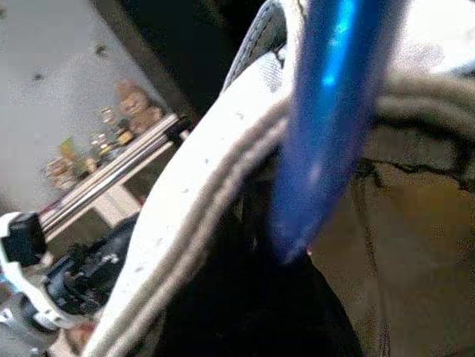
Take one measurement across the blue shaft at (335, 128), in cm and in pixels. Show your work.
True size: about 1.3 cm
Opposite edges: (291, 116), (364, 137)
Size in pixels = sqrt((364 - 291)^2 + (137 - 116)^2) = 76 px
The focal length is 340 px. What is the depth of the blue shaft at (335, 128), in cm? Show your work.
Depth = focal length * true size / size in pixels = 340 * 1.3 / 76 = 5.8 cm
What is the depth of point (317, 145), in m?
0.061
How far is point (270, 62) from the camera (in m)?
0.070
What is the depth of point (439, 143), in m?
0.062
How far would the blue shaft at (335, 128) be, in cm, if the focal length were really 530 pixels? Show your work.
Depth = focal length * true size / size in pixels = 530 * 1.3 / 76 = 9.1 cm
